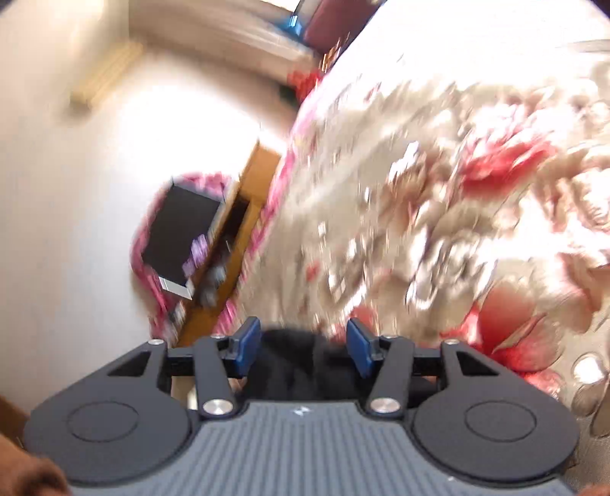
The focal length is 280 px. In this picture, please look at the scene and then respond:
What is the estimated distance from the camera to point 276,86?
2.267 metres

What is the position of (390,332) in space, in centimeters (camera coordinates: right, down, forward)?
(6.8, 5.8, 20.5)

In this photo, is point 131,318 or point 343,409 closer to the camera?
point 343,409

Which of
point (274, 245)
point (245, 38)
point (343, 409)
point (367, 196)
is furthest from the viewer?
point (245, 38)

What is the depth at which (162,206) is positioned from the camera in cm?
167.7

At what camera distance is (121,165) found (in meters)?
1.683

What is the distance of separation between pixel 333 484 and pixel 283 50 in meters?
2.356

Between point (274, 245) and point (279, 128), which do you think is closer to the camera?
point (274, 245)

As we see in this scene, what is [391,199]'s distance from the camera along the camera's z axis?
0.293m

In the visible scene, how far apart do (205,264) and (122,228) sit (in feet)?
2.539

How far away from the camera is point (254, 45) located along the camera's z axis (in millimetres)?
1749

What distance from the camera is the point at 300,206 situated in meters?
0.538

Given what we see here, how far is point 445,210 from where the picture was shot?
0.208 m

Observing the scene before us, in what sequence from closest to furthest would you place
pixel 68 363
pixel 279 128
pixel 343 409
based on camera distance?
pixel 343 409 → pixel 68 363 → pixel 279 128

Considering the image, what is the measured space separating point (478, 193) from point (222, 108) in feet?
7.724

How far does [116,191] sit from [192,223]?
65.5 centimetres

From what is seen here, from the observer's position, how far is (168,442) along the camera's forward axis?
0.043 metres

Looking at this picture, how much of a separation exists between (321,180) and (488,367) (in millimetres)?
478

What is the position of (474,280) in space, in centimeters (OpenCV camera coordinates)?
(11.0, 1.5, 15.7)

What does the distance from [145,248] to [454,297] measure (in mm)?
1789

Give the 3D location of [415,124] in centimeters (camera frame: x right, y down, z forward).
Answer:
(13.4, -15.6, 28.9)

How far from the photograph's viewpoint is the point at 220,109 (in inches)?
80.57

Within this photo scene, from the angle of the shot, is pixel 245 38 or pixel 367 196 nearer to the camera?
pixel 367 196
